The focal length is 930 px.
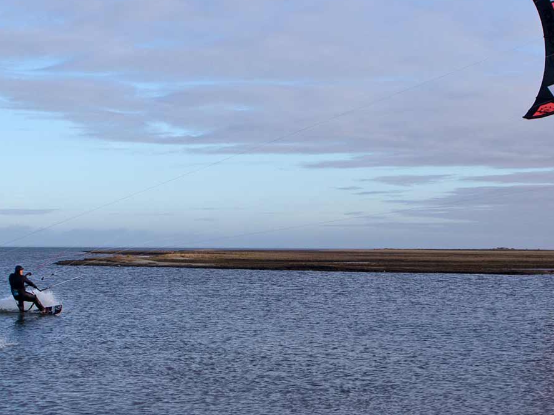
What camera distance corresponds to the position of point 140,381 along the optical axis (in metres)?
14.5

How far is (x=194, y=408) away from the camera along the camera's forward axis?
12088 mm

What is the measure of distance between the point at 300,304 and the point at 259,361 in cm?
1597

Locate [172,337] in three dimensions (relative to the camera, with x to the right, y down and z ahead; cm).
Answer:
(-240, 299, 2154)

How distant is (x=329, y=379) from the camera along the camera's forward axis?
14789 mm

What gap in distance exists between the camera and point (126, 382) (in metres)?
14.4

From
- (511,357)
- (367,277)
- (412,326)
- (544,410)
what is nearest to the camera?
(544,410)

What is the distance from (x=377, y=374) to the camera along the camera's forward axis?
1536cm

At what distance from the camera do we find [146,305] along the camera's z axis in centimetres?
3336

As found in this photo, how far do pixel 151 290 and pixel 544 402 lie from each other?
106 feet

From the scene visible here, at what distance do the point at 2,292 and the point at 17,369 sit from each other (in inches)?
1160

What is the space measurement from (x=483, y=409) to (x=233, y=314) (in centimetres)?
1695

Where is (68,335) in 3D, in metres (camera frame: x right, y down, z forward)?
(-4.95, 3.05, 22.30)

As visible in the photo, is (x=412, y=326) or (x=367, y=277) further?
(x=367, y=277)

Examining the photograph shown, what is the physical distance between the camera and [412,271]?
6185cm

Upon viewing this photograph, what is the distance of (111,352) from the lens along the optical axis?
18.7 meters

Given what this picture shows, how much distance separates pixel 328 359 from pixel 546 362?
395cm

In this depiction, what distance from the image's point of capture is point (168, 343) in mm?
20286

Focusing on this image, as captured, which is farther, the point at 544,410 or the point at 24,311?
the point at 24,311

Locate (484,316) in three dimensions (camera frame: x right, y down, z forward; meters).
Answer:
(6.21, 3.28, 27.77)

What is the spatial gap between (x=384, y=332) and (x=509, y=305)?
11882 millimetres

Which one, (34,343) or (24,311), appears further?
(24,311)

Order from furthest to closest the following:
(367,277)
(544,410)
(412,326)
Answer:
(367,277)
(412,326)
(544,410)
